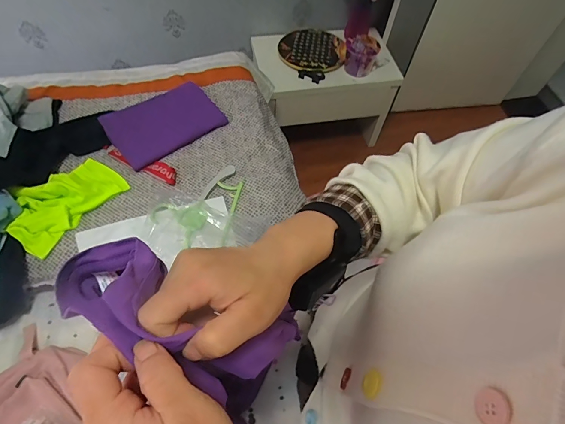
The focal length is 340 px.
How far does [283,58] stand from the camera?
4.633 ft

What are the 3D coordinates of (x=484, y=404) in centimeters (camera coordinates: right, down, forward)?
(9.6, 9.2, 16.3)

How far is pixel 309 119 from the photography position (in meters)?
1.517

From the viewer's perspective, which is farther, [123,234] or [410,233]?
[123,234]

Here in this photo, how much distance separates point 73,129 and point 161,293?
87.3 cm

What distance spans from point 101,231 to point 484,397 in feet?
2.391

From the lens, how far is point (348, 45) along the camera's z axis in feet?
4.469

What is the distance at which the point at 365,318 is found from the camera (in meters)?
0.265

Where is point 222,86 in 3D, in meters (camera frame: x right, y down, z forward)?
(-0.172, -0.358, 0.974)

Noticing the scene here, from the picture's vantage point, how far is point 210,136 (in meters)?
0.887

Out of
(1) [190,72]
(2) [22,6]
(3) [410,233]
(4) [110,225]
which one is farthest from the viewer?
(2) [22,6]

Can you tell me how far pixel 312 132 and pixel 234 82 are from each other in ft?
2.385

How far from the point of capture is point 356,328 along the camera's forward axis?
281 mm

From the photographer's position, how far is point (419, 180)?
0.309 m

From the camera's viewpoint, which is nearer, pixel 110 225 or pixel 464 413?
pixel 464 413

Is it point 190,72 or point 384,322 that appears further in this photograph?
point 190,72

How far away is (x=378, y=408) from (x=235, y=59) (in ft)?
3.450

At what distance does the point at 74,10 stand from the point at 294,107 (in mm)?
922

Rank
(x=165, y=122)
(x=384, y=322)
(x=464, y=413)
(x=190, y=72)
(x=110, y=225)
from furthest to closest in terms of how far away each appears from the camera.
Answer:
(x=190, y=72), (x=165, y=122), (x=110, y=225), (x=384, y=322), (x=464, y=413)

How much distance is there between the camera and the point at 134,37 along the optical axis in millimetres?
1414

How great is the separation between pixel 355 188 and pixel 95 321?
21.1cm

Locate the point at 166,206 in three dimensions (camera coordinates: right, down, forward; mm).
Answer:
(-256, -12, 754)

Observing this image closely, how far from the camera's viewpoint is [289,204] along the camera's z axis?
0.793 m
